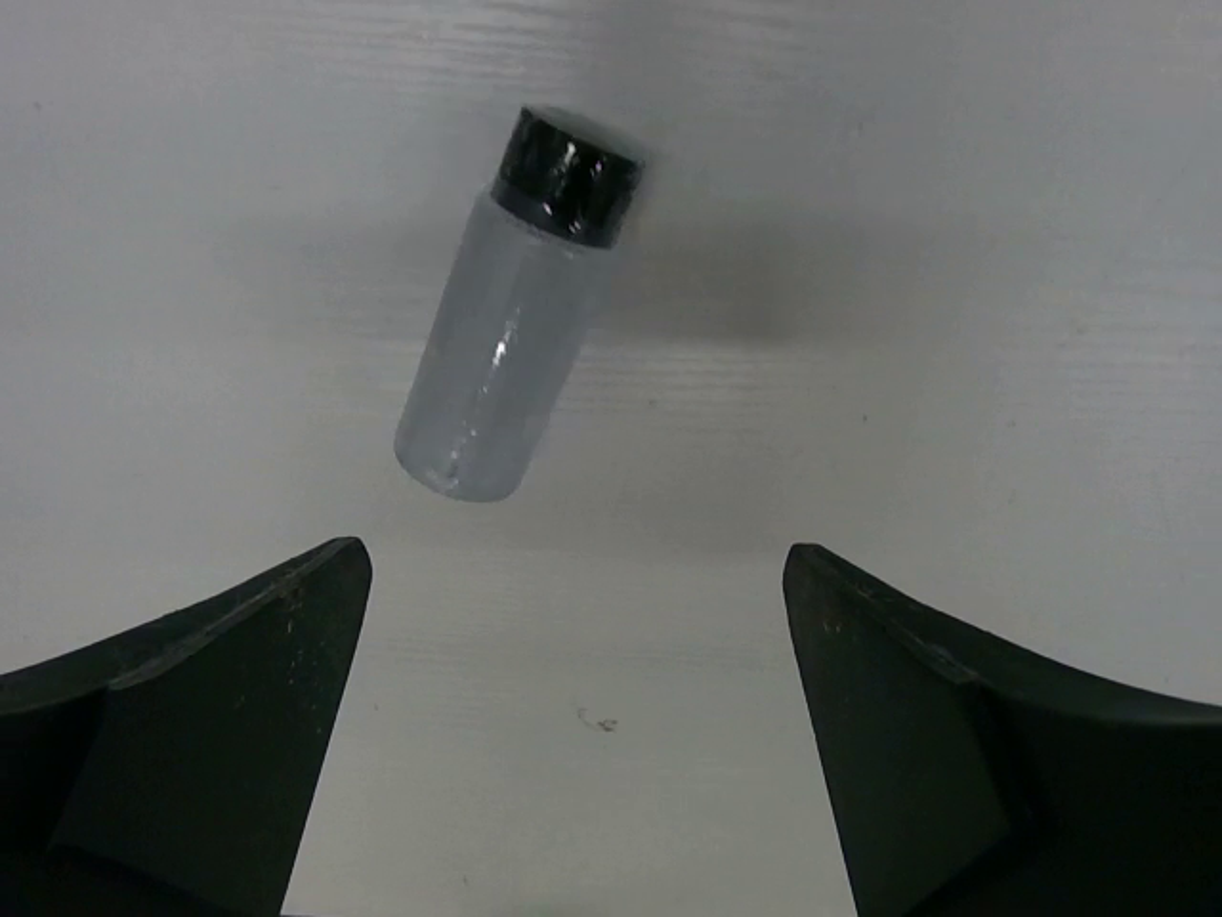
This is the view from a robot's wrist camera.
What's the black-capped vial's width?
I'd say 3.3 cm.
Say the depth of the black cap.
The camera is 15.3 cm from the black cap.
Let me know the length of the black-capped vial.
About 9.6 cm, I think.
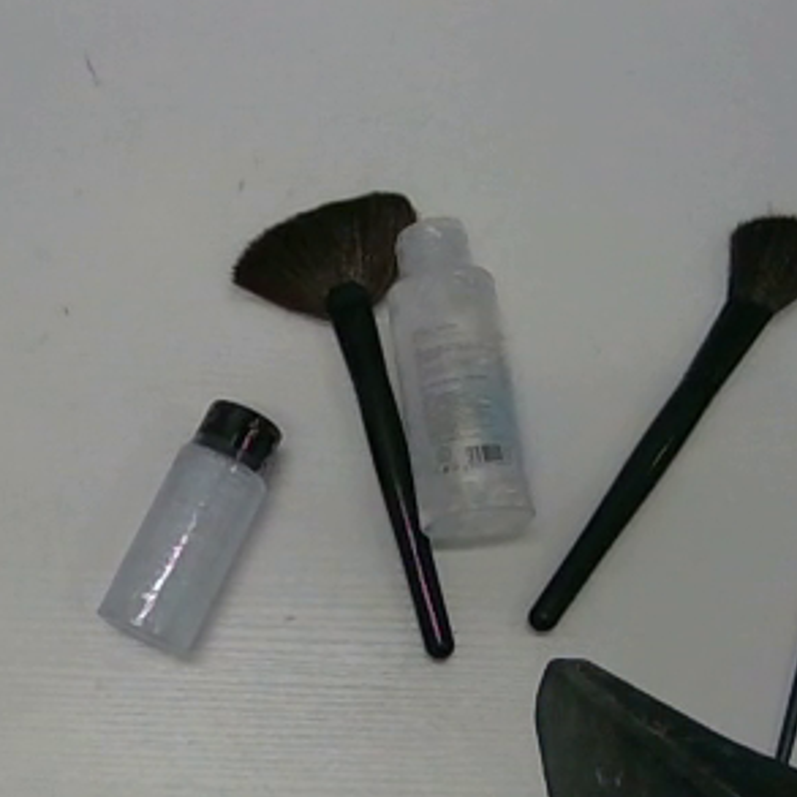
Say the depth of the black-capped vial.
The camera is 37.0 cm from the black-capped vial.
